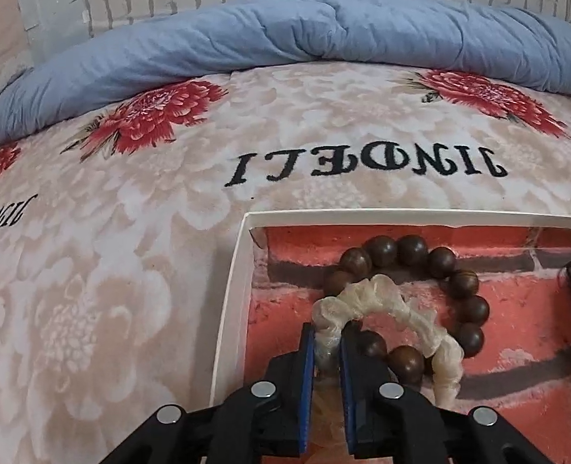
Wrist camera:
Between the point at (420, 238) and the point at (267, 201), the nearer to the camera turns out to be the point at (420, 238).
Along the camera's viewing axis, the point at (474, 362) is 12.9 cm out.
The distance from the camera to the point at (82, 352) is 15.7 cm.
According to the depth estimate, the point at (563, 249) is 17.0 cm from the camera.
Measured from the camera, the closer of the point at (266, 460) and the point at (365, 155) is the point at (266, 460).
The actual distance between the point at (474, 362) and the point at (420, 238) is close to 8.1 cm.
